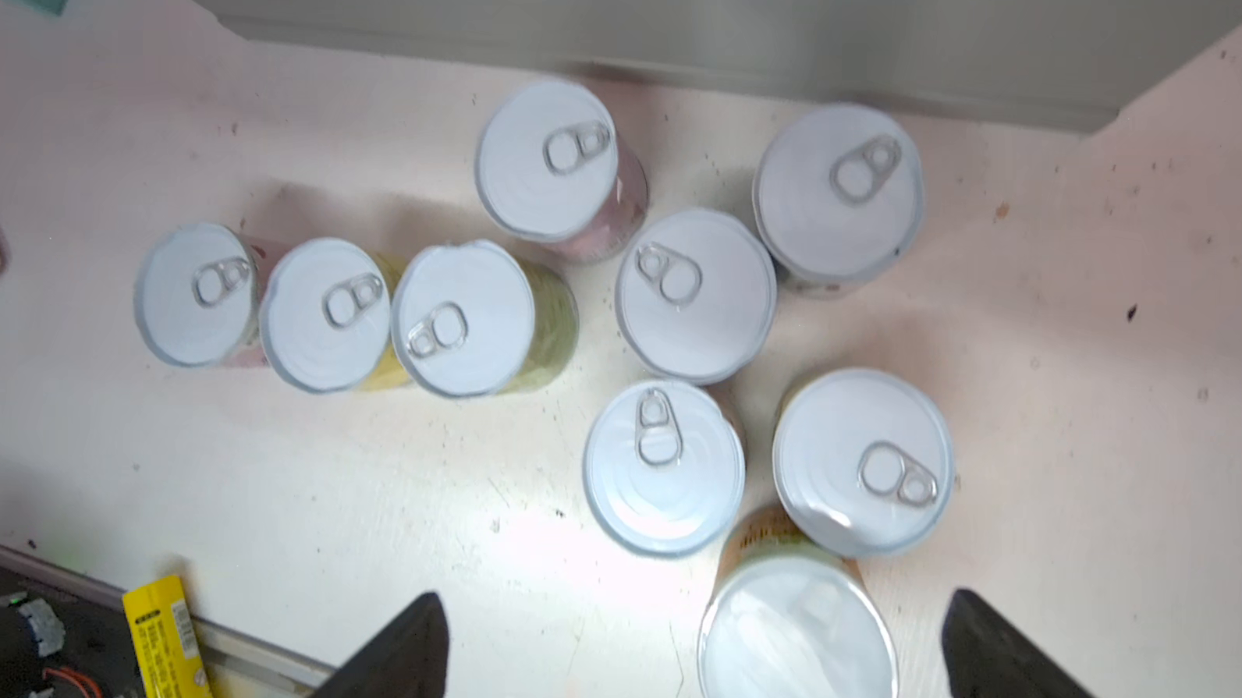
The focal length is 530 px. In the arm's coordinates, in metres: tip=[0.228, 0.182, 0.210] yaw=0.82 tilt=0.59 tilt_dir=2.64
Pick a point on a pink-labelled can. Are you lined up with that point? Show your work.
Pink-labelled can: at (563, 185)
Going straight down, the gripper lands at: (732, 478)
Offset right in the picture: about -0.080 m
Offset up in the picture: about 0.128 m
Picture right, in the arm's axes = (cos(yaw), sin(yaw)) = (cos(0.82), sin(0.82)) = (0.682, 0.731)
Picture up, in the arm's axes = (-sin(yaw), cos(yaw)) = (-0.731, 0.682)
Move = offset right * picture right + offset up * picture up = -0.080 * (0.682, 0.731) + 0.128 * (-0.731, 0.682) = (-0.148, 0.029) m
Target = tip + move = (0.228, 0.182) + (-0.148, 0.029) = (0.080, 0.211) m
Length of the move = sqrt((-0.148)^2 + 0.029^2) = 0.151 m
Lined up (within 0.02 m)? 0.151 >= 0.02, so no
